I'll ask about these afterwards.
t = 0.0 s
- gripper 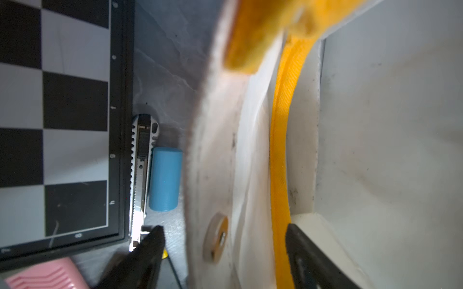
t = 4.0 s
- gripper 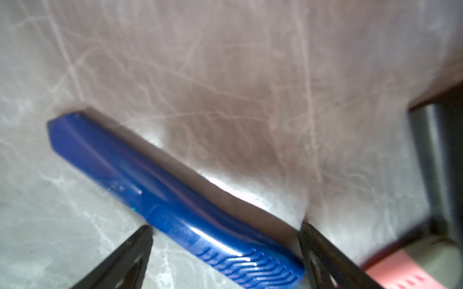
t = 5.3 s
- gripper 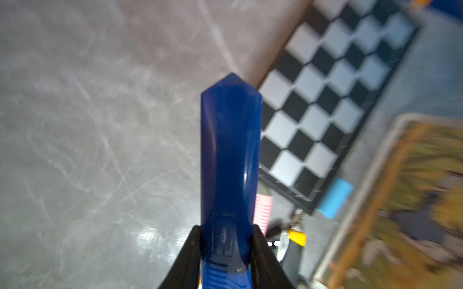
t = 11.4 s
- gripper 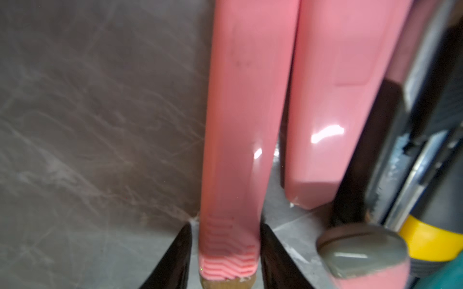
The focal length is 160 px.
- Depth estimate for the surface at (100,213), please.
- 86 mm.
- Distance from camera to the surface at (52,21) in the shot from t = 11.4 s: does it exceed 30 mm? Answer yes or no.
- Yes.
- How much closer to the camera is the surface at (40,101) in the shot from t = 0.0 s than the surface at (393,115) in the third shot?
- 186 mm.
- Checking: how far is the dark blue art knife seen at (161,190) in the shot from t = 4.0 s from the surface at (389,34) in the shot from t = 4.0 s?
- 109 mm.
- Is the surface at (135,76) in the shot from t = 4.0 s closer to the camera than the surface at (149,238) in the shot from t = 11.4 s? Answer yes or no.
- Yes.
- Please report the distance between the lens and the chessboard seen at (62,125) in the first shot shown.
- 112 mm.
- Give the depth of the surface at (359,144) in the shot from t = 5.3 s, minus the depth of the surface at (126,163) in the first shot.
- 150 mm.
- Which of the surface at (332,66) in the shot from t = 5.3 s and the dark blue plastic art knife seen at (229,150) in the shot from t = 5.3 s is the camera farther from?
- The surface at (332,66) in the shot from t = 5.3 s.
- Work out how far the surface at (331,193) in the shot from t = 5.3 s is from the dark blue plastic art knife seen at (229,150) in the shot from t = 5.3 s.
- 254 mm.
